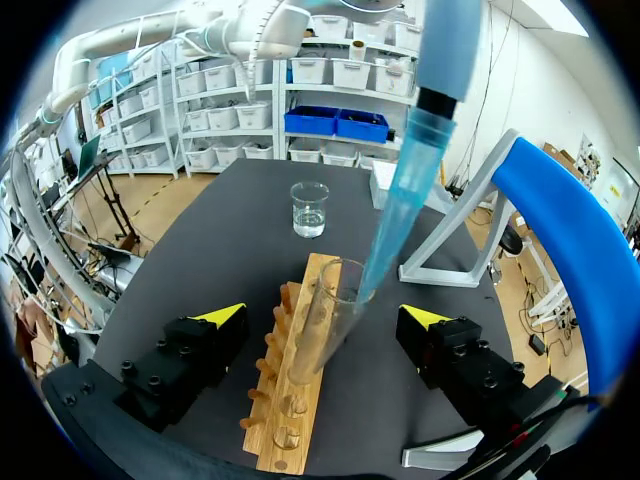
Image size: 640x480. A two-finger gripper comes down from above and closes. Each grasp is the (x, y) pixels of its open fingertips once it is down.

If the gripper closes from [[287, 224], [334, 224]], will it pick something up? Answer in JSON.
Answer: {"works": false, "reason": "misses"}

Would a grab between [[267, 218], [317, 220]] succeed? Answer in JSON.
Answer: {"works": false, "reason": "slips"}

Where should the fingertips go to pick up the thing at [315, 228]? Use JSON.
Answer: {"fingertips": [[285, 205], [333, 206]]}

